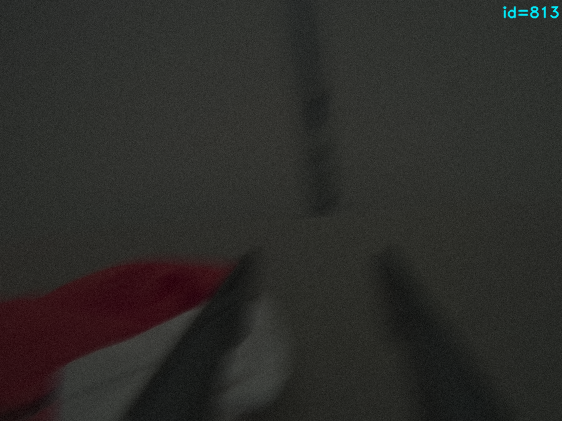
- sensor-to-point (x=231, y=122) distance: 658mm.
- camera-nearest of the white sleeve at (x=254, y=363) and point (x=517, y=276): The white sleeve at (x=254, y=363).
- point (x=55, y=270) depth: 378mm.
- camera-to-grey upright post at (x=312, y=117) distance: 638mm.
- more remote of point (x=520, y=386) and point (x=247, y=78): Point (x=247, y=78).
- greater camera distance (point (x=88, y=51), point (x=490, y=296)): Point (x=88, y=51).
